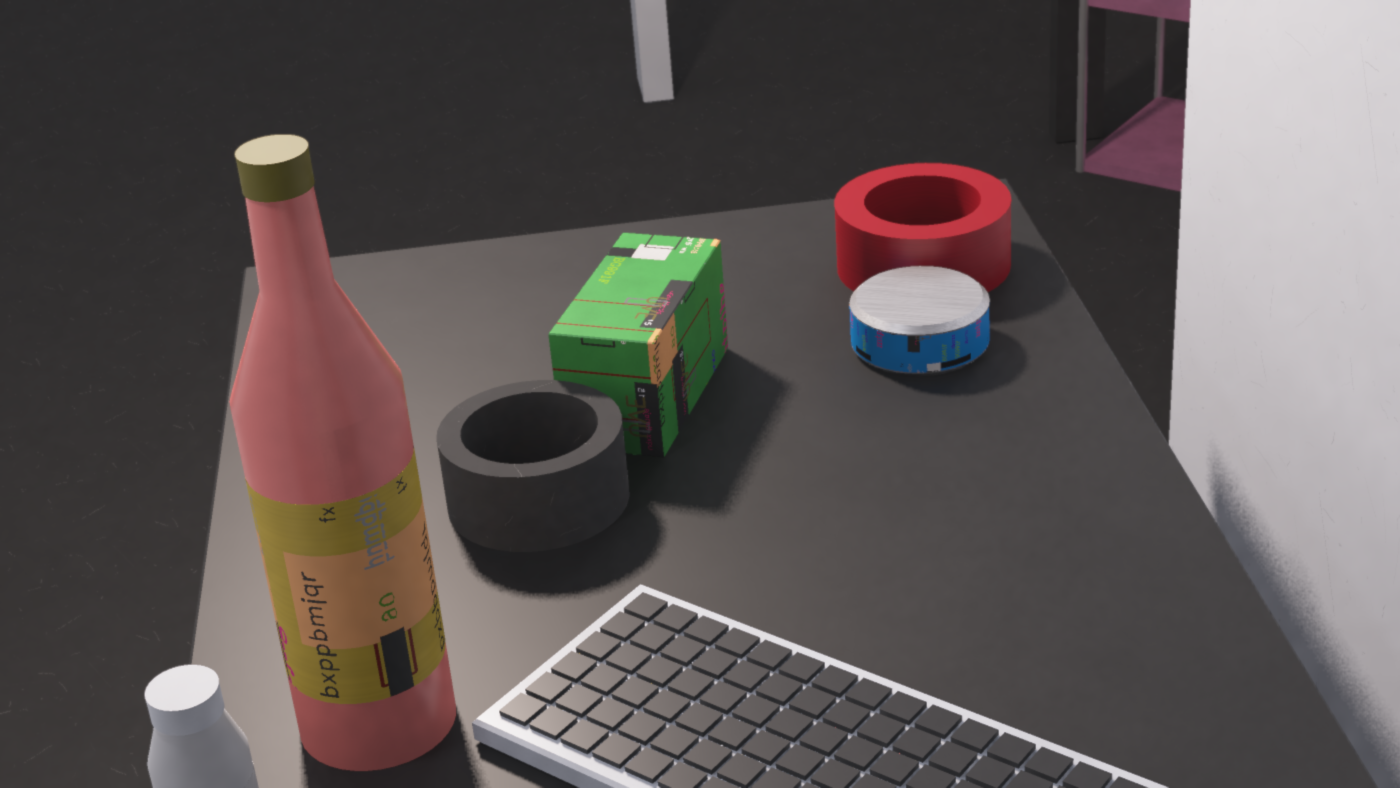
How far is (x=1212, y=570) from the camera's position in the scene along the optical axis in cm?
108.3

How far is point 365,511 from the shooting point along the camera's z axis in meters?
0.926

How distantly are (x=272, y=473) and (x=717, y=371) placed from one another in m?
0.431

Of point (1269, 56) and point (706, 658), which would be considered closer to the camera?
point (706, 658)

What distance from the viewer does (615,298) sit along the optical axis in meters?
1.224

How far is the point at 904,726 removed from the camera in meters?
0.969

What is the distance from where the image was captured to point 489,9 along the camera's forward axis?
12.096 feet

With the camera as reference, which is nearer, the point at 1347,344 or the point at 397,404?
the point at 397,404

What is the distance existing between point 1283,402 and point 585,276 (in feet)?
1.535

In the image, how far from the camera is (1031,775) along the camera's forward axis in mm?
933

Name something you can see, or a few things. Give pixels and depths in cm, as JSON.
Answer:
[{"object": "can", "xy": [920, 321], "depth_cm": 126.0}]

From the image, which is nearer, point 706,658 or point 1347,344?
point 706,658

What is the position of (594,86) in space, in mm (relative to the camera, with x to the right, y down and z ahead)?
(-167, -487, 3345)

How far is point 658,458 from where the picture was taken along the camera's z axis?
1.214 meters

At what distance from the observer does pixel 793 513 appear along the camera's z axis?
1.155 meters

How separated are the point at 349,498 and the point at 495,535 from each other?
0.227m

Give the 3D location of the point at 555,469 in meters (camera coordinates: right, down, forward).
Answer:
(-0.077, 0.040, 1.121)

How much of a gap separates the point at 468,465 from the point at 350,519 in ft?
0.686
